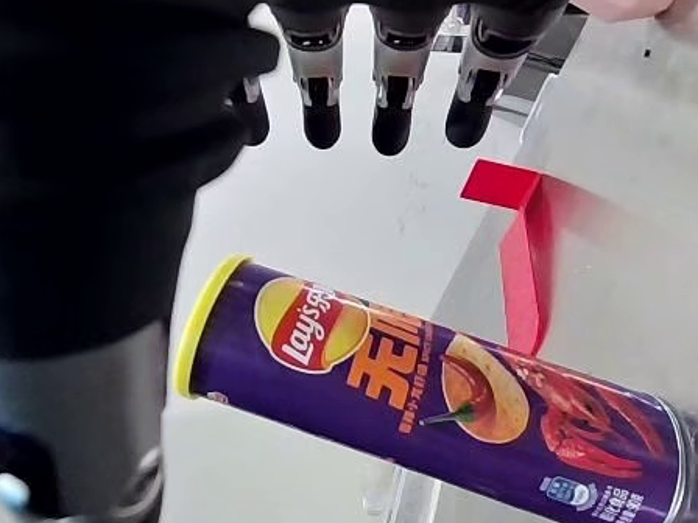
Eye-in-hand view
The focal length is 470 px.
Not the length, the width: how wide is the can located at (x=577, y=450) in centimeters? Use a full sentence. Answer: The width across the can located at (x=577, y=450) works out to 4.7 cm.
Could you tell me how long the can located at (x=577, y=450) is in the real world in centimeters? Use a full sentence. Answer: Based on the photo, the length of the can located at (x=577, y=450) is estimated at 17.1 cm.
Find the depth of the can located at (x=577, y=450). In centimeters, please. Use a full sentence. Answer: From the lens, the can located at (x=577, y=450) is about 15.3 cm away.
